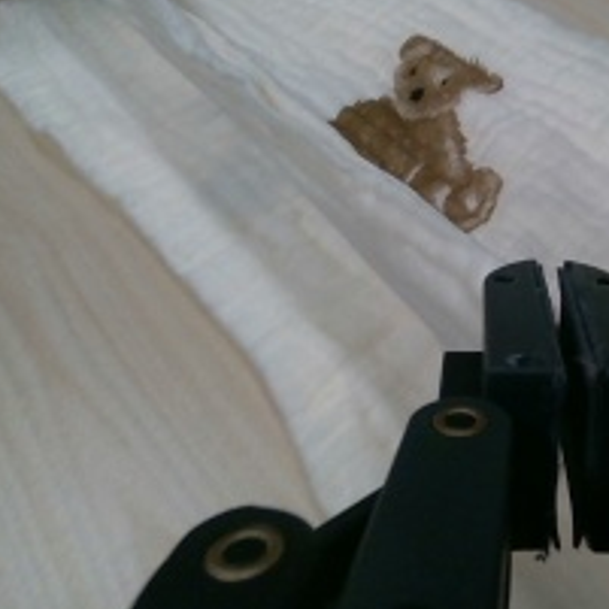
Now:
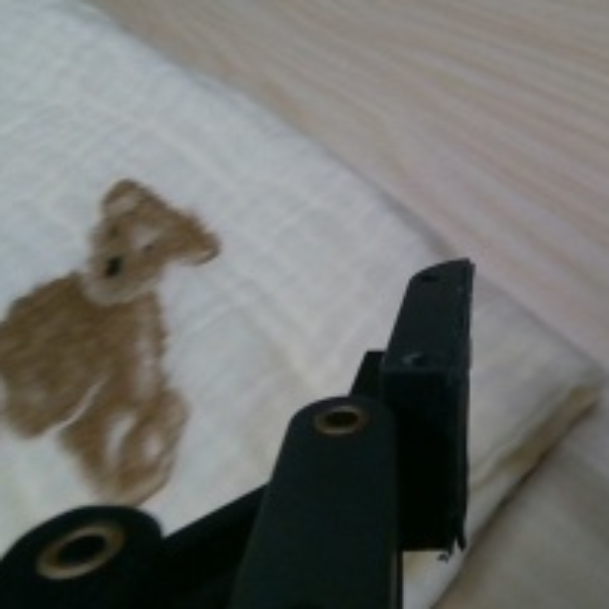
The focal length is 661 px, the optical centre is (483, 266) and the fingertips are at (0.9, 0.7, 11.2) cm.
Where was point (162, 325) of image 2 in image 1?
[462, 134]
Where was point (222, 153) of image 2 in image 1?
[498, 18]
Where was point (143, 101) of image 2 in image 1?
out of view
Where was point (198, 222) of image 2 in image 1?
[483, 66]
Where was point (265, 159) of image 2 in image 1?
[535, 23]
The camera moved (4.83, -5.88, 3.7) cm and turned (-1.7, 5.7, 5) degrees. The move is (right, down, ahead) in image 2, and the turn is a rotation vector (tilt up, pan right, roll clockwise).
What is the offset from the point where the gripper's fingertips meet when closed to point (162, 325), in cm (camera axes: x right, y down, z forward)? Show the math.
Match in image 1: (462, 134)
Lens distortion: small
Without the rotation = (462, 134) rotated by (1.7, -5.7, -5) degrees = (383, 117)
Parallax in x = 383 - 162 = 221 px
Pixels from centre = 383 - 483 = -100 px
Depth = (focal length * move right - pixels from centre * move ahead) / parallax = (661 * 4.83 - (-100) * 3.7) / 221 = (3192.63 - (-370)) / 221 = 3562.63 / 221 = 16.1 cm
Right of the camera = (x - centre x) * depth / focal length = (162 - 483) * 16.1 / 661 = -7.8 cm
Down from the camera = (y - centre y) * depth / focal length = (325 - 266) * 16.1 / 661 = 1.4 cm
From the fingertips = (right, down, depth) - fingertips = (-7.8, 1.4, 16.1) - (0.9, 0.7, 11.2) = (-8.7, 0.7, 4.9) cm
Between the fingers? no
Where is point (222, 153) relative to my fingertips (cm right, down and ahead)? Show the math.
Match in image 1: (498, 18)
Lens distortion: small
Without the rotation = (498, 18) rotated by (1.7, -5.7, -5) degrees = (409, -3)
Parallax in x = 409 - 222 = 187 px
Pixels from centre = 409 - 483 = -74 px
Depth = (focal length * move right - pixels from centre * move ahead) / parallax = (661 * 4.83 - (-74) * 3.7) / 187 = (3192.63 - (-273.8)) / 187 = 3466.43 / 187 = 18.5 cm
Right of the camera = (x - centre x) * depth / focal length = (222 - 483) * 18.5 / 661 = -7.3 cm
Down from the camera = (y - centre y) * depth / focal length = (153 - 266) * 18.5 / 661 = -3.2 cm
From the fingertips = (right, down, depth) - fingertips = (-7.3, -3.2, 18.5) - (0.9, 0.7, 11.2) = (-8.2, -3.9, 7.3) cm
Between the fingers? no
